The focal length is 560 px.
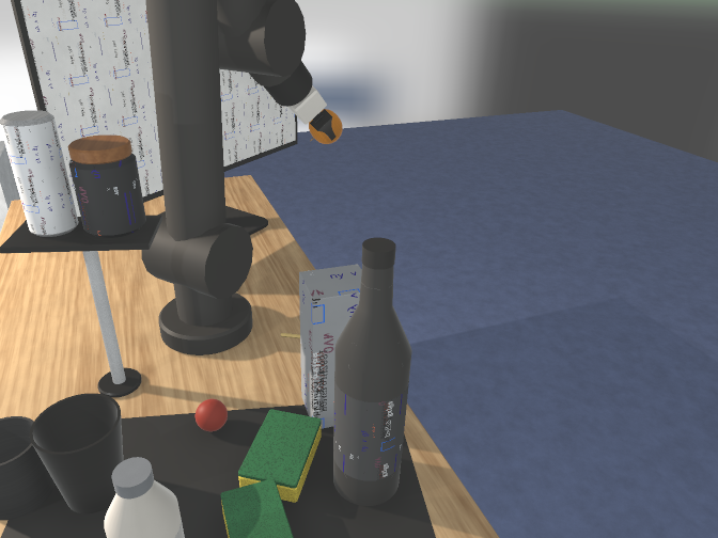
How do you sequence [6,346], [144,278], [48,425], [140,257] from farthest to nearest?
[140,257], [144,278], [6,346], [48,425]

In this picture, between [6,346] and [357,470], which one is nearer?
[357,470]

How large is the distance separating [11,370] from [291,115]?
81.3 cm

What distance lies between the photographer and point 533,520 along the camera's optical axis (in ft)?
5.47

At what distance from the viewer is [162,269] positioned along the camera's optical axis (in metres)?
0.79

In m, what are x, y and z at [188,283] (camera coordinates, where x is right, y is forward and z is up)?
(-0.241, 0.784, -0.020)

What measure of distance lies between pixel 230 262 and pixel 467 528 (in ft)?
1.51

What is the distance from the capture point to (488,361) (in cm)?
231.8

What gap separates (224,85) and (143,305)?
0.47m

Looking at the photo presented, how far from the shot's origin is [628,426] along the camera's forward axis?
2.02m

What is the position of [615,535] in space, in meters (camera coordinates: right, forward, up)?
(0.737, 1.637, -0.767)

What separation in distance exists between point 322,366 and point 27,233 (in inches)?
14.90

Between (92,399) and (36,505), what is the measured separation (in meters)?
0.12

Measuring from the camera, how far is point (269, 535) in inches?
21.22

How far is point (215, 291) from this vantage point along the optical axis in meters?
0.79

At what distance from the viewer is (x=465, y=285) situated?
2.85m

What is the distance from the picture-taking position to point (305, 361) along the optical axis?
0.70 m

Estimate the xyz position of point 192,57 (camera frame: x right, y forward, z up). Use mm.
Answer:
(-201, 670, 256)

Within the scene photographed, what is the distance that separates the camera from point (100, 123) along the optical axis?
0.90 meters

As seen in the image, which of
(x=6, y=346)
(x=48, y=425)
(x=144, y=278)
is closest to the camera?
(x=48, y=425)

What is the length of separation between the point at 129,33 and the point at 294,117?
0.48 m
